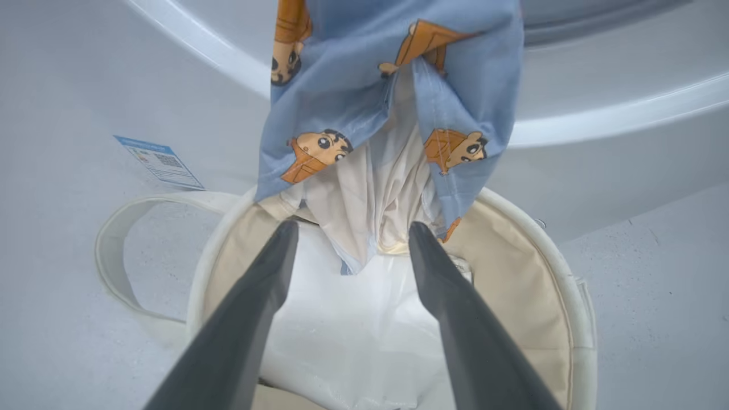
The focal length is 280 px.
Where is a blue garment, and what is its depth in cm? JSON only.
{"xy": [348, 41], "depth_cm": 13.9}
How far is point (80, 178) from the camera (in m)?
0.445
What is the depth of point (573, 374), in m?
0.207
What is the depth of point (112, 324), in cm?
36.2
